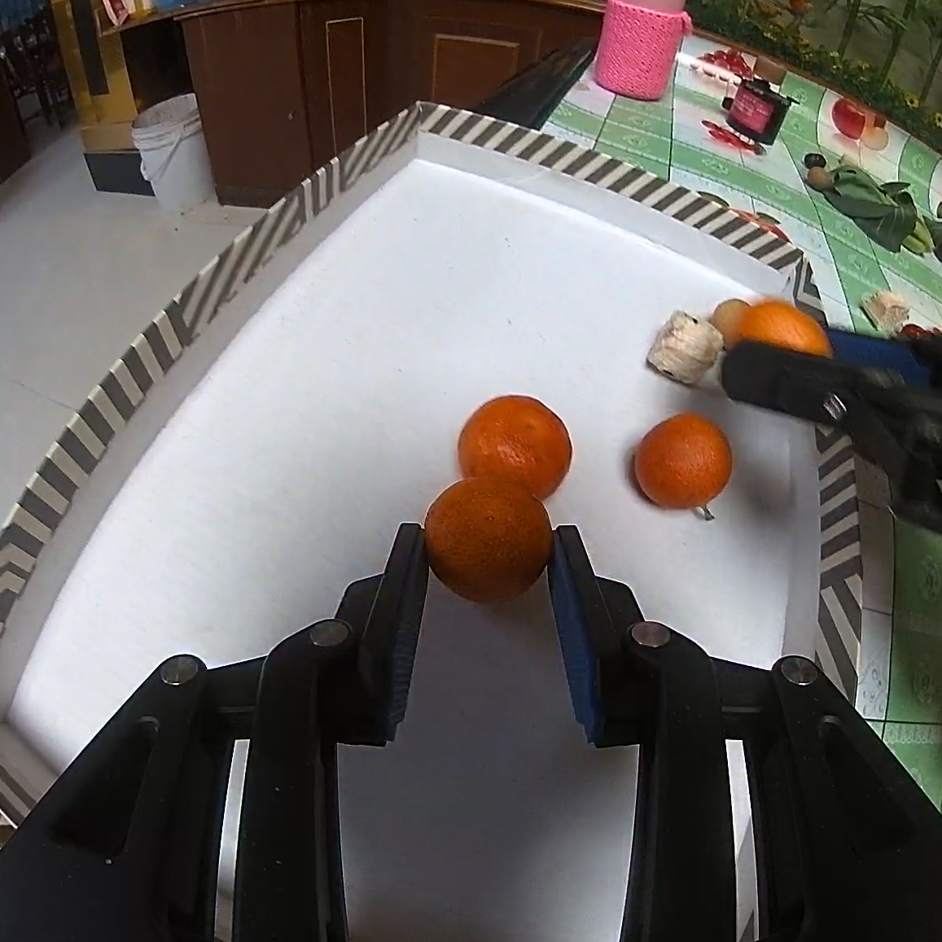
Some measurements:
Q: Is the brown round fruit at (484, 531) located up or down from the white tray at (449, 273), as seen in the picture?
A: down
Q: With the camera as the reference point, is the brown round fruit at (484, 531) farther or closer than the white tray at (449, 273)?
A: closer
